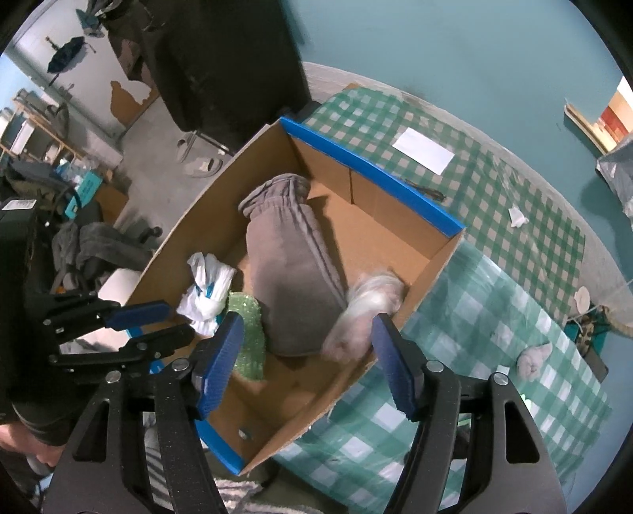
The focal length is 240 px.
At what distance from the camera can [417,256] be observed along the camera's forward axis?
279mm

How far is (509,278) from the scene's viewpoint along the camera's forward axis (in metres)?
0.242

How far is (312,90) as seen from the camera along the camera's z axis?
1016 mm

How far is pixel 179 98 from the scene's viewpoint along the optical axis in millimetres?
707

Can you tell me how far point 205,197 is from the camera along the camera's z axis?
241 millimetres

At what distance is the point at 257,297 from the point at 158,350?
142 mm

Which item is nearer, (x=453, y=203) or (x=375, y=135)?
(x=453, y=203)

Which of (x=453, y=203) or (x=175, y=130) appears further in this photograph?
(x=175, y=130)

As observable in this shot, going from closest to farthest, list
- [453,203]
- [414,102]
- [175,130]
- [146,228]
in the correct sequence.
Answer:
[453,203]
[414,102]
[146,228]
[175,130]

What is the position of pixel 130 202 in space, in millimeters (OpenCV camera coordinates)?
(-1309, -396, 1440)

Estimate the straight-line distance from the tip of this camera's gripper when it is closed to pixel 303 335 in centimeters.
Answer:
13.5

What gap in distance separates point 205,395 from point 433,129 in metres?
0.906

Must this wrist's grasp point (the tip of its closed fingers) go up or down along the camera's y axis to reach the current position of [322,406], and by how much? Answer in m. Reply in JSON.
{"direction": "down", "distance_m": 0.089}

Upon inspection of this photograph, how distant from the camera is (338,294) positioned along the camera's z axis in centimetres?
26.0

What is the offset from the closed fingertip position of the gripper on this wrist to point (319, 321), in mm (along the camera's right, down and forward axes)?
(12, 33, 122)

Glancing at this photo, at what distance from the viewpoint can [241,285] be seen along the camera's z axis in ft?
1.036

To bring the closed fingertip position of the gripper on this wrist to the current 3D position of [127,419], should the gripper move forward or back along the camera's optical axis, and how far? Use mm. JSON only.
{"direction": "back", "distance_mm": 80}

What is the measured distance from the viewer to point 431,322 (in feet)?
0.841

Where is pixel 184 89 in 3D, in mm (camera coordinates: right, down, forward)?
(-446, -605, 658)

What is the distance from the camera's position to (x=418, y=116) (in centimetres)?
70.0

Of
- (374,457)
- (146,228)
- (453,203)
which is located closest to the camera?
(374,457)

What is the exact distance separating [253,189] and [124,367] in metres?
0.245

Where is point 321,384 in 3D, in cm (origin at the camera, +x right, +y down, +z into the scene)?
(1.7, 15.4, 26.2)

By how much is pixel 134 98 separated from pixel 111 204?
1.365 meters

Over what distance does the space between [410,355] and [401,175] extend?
70.8 centimetres

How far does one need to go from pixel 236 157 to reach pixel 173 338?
0.188 meters
